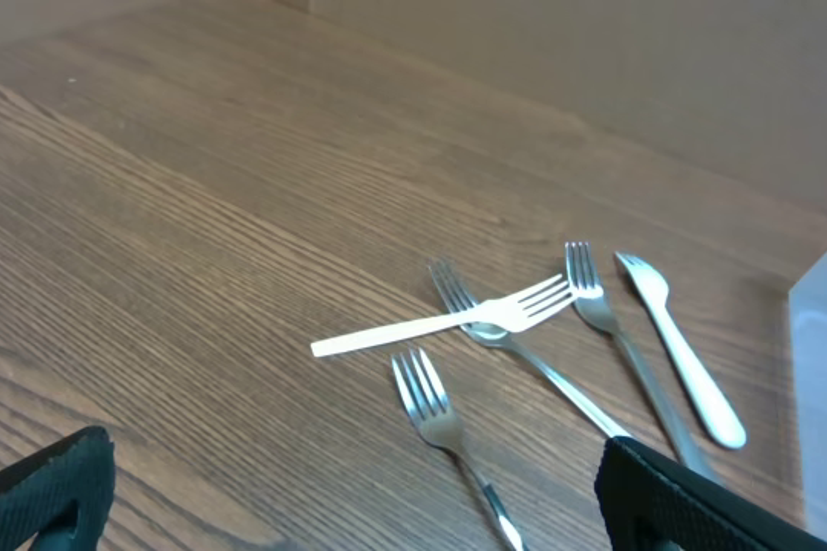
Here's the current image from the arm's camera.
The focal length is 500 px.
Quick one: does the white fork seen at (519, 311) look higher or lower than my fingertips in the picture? higher
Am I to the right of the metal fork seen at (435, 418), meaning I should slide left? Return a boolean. false
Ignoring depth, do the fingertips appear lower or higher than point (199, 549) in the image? higher
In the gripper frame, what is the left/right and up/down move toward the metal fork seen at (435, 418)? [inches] right by 1.6 in, down by 4.2 in
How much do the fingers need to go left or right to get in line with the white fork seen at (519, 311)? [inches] right by 4.1 in
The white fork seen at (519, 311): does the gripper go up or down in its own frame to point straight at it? down
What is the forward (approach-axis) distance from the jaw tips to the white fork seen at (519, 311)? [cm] 21.0 cm
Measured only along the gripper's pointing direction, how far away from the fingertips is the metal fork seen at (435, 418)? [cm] 12.9 cm
